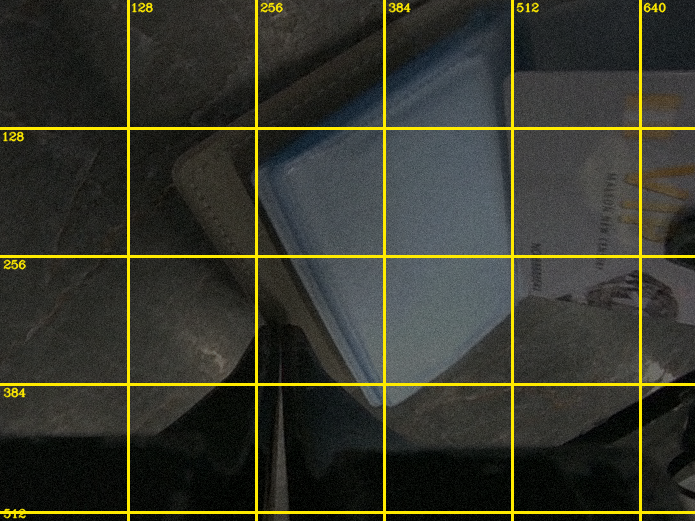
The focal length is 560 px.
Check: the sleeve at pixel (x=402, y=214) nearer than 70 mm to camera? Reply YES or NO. NO
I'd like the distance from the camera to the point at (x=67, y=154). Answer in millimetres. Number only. 108
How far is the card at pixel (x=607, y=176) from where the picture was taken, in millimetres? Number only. 131
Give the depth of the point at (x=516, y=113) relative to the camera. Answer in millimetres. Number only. 128
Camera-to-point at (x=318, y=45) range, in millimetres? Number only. 117
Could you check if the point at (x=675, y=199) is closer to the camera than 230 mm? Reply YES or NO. YES
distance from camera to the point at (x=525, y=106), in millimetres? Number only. 126
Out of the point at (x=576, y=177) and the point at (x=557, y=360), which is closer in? point at (x=576, y=177)
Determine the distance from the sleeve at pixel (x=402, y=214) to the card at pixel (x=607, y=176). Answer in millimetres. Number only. 46
